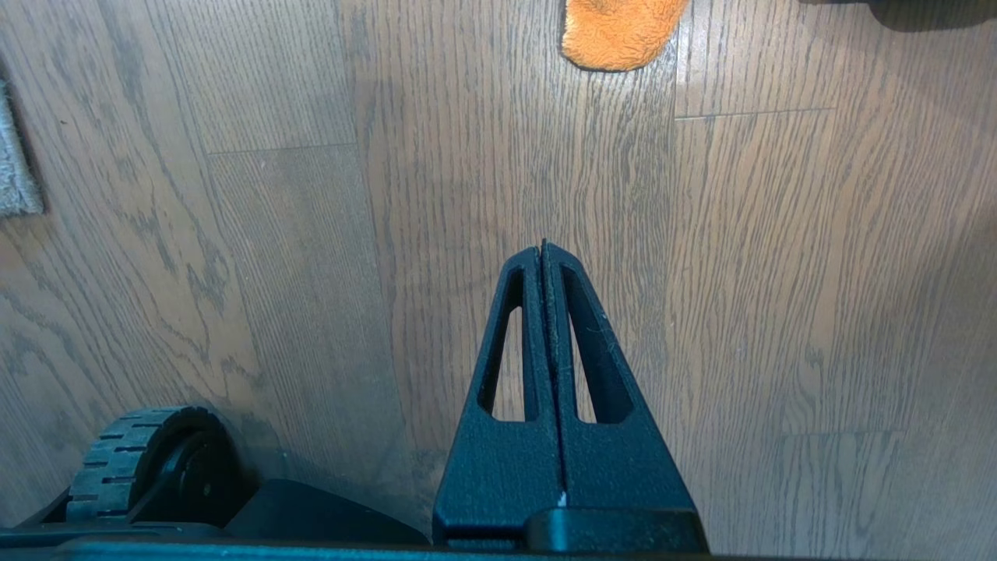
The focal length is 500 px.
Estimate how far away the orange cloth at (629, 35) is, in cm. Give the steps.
Actual size ≈ 7.4 cm
Endpoints: (564, 35), (670, 35)
Size in pixels = 670 - 564 = 106 px
Depth = focal length · actual size / size in pixels = 500 · 7.4 / 106 = 34.9 cm
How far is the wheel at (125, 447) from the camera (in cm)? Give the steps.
Actual size ≈ 6.0 cm
Endpoints: (109, 425), (152, 483)
Size in pixels = √((152 - 109)² + (483 - 425)²) = 72 px
Depth = focal length · actual size / size in pixels = 500 · 6.0 / 72 = 41.7 cm
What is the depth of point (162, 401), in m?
0.498
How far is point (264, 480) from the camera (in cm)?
53.0
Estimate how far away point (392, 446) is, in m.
0.510
